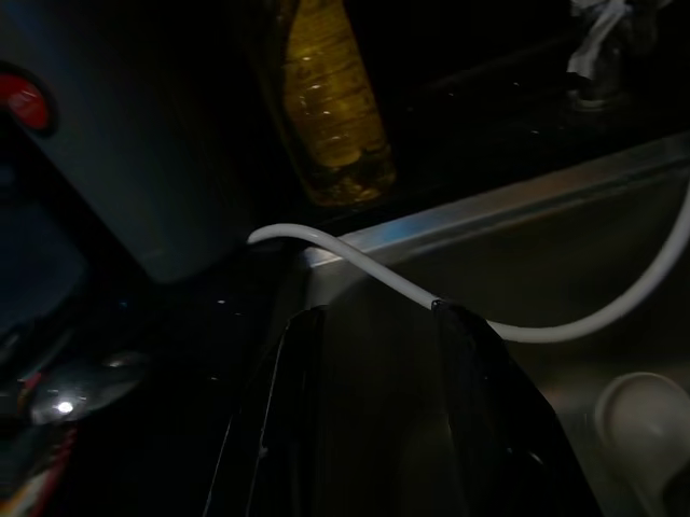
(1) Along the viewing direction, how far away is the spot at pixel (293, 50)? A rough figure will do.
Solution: 32 cm
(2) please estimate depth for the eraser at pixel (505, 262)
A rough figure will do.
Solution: No eraser in view
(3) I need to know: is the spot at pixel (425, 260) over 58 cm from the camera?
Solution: No
